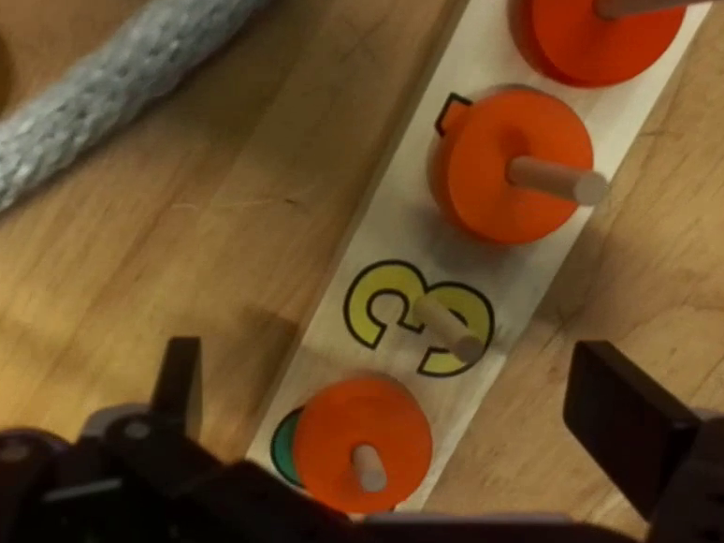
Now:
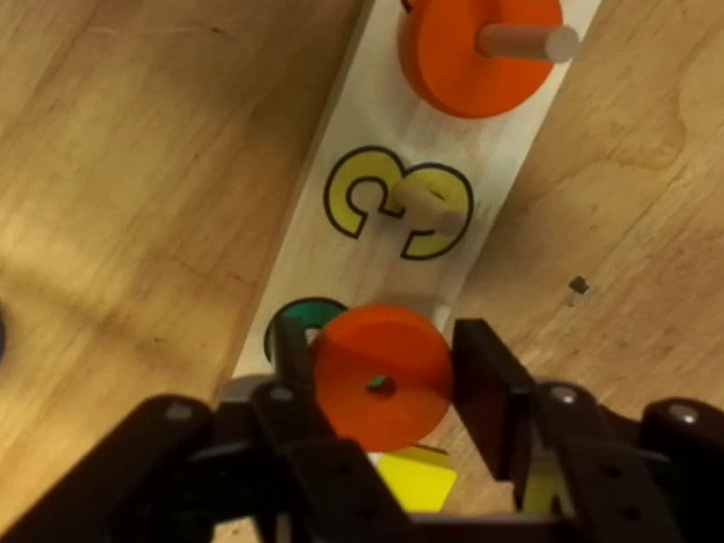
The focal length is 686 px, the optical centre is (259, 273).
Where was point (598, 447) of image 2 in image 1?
on the gripper
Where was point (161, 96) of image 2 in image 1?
[239, 263]
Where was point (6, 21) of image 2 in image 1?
[97, 203]
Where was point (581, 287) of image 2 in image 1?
hidden
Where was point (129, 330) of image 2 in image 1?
hidden
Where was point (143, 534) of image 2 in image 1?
on the gripper
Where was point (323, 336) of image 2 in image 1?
moved
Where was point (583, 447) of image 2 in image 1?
on the gripper
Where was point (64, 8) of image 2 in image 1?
[150, 190]
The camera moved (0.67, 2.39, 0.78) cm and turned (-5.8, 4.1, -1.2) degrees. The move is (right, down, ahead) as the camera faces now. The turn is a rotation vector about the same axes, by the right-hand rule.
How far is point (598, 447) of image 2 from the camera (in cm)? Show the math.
Match in image 1: it moves with the camera, so can't triangulate
Estimated depth ~ 10.3 cm
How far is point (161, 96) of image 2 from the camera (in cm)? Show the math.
Match in image 1: (239, 263)
Lens distortion: small
With the camera's turn undone = (239, 263) rotated by (5.8, -4.1, 1.2) degrees = (190, 192)
Shift in y = 192 - 96 = 96 px
Pixels from centre = 192 - 273 = -81 px
Depth = (focal length * move down - pixels from centre * move ahead) / shift = (686 * 2.39 - (-81) * 0.78) / 96 = (1639.54 - (-63.18)) / 96 = 1702.72 / 96 = 17.7 cm
